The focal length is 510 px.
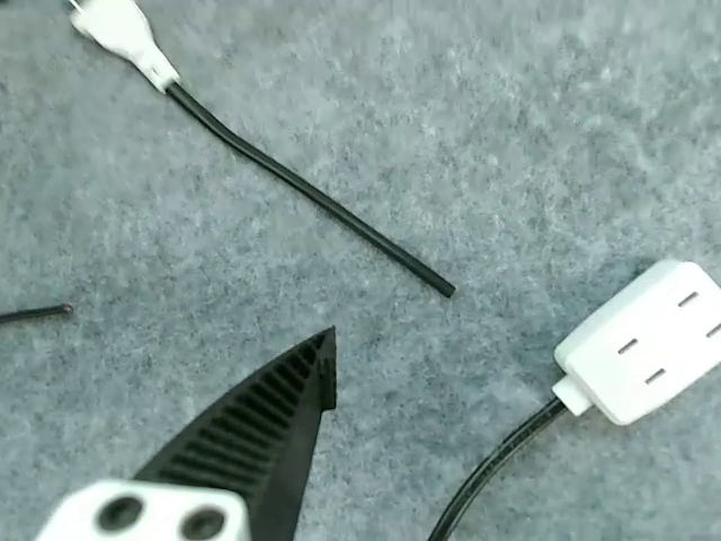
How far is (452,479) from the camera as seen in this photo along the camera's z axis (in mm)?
179

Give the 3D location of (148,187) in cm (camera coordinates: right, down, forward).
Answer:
(-8.0, -3.1, 19.2)

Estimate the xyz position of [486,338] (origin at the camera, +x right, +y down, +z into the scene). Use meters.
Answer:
(0.043, 0.023, 0.175)

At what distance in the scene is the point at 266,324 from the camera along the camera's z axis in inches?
7.31

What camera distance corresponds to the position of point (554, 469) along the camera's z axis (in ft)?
0.571

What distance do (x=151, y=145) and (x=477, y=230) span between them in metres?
0.124

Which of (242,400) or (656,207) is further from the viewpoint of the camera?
(656,207)

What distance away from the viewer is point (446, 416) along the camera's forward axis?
178 mm

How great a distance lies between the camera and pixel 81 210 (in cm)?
19.6

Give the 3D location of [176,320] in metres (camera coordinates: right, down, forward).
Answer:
(-0.069, 0.019, 0.192)

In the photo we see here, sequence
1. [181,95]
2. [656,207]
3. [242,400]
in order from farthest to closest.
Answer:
[181,95]
[656,207]
[242,400]

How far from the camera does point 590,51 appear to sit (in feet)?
0.545

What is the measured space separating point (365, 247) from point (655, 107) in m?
0.104

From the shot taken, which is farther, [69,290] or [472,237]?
[69,290]

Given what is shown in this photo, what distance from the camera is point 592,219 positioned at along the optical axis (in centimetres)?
16.8

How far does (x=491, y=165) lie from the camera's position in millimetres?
172

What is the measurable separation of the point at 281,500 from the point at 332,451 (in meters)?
0.098

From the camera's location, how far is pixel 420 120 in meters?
0.175

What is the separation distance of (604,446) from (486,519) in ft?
0.156

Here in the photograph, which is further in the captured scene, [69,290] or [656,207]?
[69,290]

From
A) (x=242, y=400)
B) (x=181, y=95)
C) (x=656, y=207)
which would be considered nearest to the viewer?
(x=242, y=400)

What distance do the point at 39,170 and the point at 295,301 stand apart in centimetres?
11.4

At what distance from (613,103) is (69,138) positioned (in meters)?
0.196
